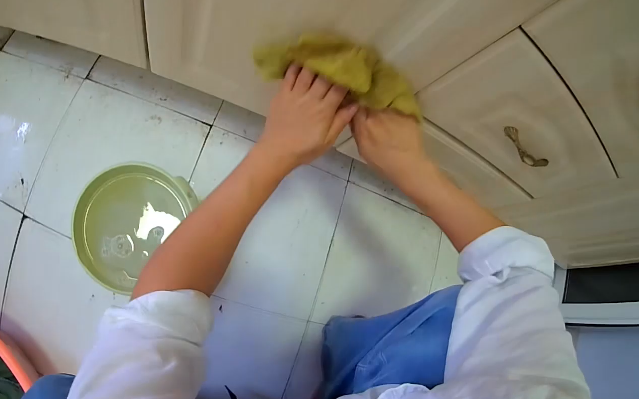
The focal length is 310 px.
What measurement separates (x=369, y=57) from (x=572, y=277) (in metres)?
1.270

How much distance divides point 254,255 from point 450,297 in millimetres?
363

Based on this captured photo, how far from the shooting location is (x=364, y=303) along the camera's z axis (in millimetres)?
633

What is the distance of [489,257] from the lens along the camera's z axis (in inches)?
11.66

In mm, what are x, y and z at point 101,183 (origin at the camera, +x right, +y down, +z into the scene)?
(-329, -22, 386)

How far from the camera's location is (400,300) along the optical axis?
66.5 centimetres

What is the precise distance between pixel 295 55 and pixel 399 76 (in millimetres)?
116

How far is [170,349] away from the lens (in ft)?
0.689

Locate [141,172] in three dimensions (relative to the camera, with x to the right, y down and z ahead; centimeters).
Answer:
(-27.4, -4.2, 42.0)

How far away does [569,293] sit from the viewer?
2.990ft

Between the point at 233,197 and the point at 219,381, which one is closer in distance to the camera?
the point at 233,197

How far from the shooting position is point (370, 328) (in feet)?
1.455

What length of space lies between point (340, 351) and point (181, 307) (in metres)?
0.372

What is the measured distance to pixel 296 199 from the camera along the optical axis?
60.4cm

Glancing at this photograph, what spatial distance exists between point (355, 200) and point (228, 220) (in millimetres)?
391

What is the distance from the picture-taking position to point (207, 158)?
54.1 cm

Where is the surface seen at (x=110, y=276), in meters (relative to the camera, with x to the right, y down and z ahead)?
(-0.320, 0.124, 0.389)

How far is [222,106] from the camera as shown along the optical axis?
1.847 feet

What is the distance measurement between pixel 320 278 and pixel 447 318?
1.149 feet
